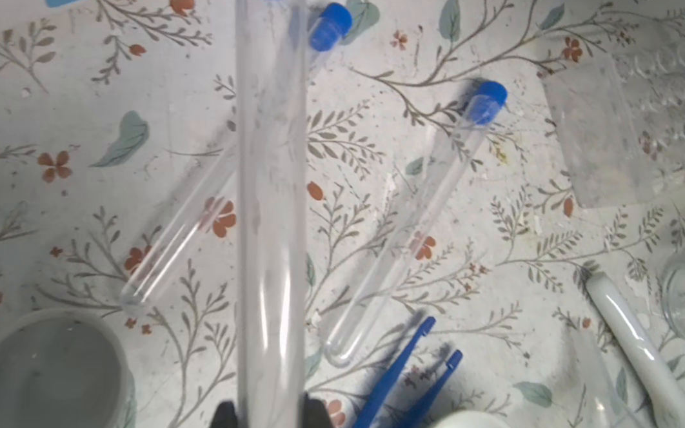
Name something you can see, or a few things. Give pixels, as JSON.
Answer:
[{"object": "blue-capped test tube", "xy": [269, 165]}]

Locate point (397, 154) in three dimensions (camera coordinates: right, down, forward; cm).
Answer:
(2.6, -2.9, 22.8)

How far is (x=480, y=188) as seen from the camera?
9.86 inches

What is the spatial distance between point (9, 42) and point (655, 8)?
1.303ft

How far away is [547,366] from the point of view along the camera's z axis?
259 mm

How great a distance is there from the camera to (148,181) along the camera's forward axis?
0.171 m

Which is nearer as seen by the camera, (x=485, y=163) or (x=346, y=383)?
(x=346, y=383)

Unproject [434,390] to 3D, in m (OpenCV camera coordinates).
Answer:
(0.040, 0.076, 0.219)

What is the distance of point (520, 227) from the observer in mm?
260

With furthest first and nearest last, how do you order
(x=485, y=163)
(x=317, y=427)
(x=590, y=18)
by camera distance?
(x=590, y=18)
(x=485, y=163)
(x=317, y=427)

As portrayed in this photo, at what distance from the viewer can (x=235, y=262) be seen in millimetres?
186

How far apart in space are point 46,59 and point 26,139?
0.032 metres

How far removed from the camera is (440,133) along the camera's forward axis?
0.242 meters

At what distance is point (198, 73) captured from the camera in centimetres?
18.4

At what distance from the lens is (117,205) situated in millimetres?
165

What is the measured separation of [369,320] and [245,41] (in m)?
0.149

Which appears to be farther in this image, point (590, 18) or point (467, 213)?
point (590, 18)

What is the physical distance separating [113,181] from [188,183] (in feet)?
0.100
